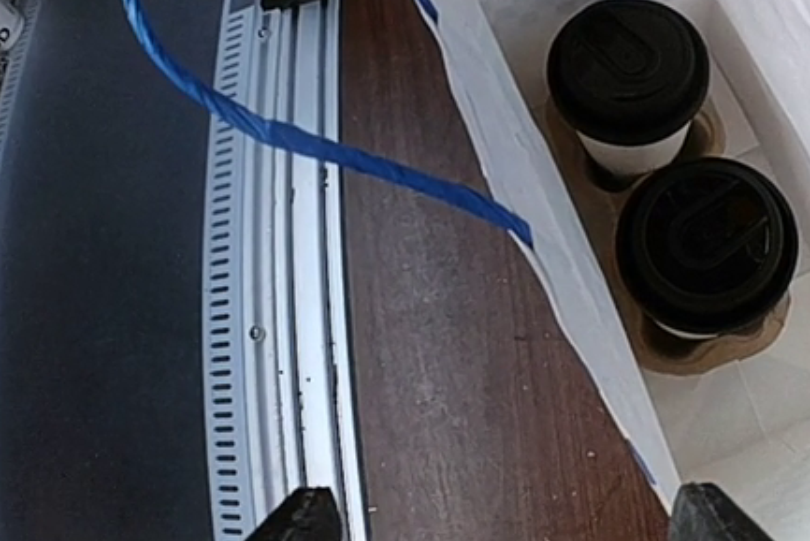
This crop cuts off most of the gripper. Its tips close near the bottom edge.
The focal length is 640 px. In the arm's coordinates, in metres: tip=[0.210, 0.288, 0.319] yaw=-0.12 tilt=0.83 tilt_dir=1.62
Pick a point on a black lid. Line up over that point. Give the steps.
Black lid: at (627, 66)
Where the gripper would land: (592, 458)
Offset right in the image: about 0.037 m
Offset up in the image: about 0.196 m
Image right, in the arm's axes = (cos(yaw), sin(yaw)) = (cos(-0.12), sin(-0.12)) = (0.993, -0.120)
Image up, in the arm's axes = (-sin(yaw), cos(yaw)) = (0.120, 0.993)
Move = offset right * image right + offset up * image up = 0.037 * (0.993, -0.120) + 0.196 * (0.120, 0.993) = (0.060, 0.190) m
Goal = tip + move = (0.210, 0.288) + (0.060, 0.190) = (0.270, 0.478) m
Distance to move = sqrt(0.060^2 + 0.190^2) = 0.199 m
Already lined up (within 0.02 m)? 0.199 >= 0.02, so no
